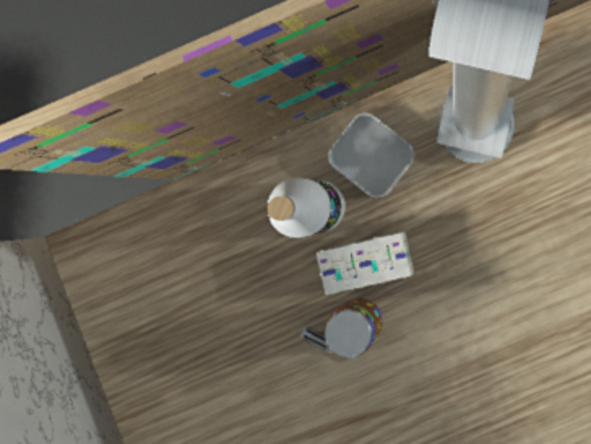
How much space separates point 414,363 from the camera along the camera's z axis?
4.828 feet

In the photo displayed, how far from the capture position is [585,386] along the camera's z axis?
143.0 cm

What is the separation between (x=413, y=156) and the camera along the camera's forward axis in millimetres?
1437

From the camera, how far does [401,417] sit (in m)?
1.48

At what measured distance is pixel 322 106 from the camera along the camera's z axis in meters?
2.18

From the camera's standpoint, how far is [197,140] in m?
1.98

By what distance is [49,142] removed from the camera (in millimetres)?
1492
